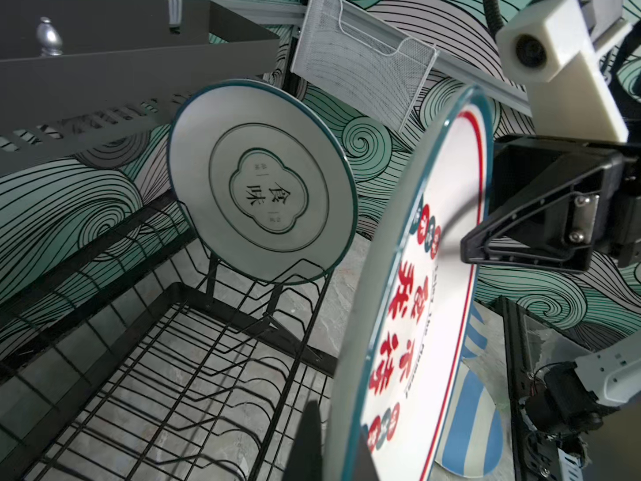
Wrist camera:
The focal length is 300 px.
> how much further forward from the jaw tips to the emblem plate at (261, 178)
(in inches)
The emblem plate at (261, 178): 9.1 in.
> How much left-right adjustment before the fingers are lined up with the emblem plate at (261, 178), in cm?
That's 6.5 cm left.
